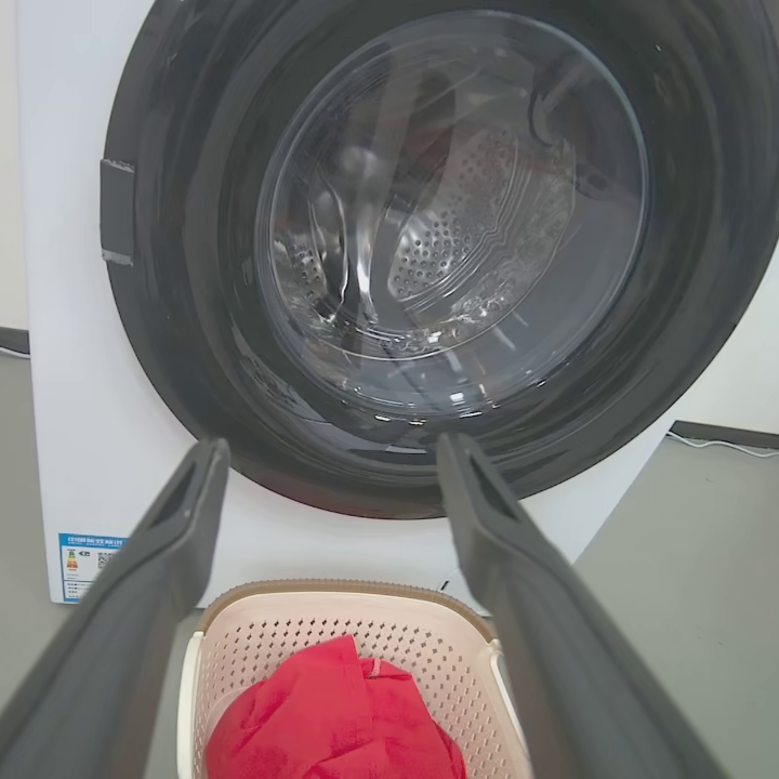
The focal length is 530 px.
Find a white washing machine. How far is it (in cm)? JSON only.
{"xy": [407, 214], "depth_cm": 39.2}
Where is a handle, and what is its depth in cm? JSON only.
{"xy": [604, 723], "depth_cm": 5.2}
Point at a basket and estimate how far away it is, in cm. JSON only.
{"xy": [272, 618], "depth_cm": 46.9}
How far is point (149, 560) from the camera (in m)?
0.074
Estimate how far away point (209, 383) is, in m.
0.390
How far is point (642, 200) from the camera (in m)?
0.375
